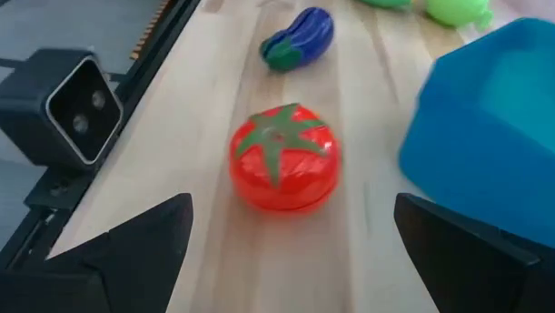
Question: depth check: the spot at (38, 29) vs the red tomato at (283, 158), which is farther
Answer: The spot at (38, 29).

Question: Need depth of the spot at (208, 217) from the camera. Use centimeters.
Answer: Roughly 15.3 cm.

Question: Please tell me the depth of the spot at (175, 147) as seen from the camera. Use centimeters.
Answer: The depth is 18.0 cm.

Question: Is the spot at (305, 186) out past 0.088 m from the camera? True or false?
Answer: true

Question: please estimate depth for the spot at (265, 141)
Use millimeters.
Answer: The spot at (265, 141) sits about 129 mm away.

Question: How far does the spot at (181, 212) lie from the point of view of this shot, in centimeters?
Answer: Depth: 9.3 cm.

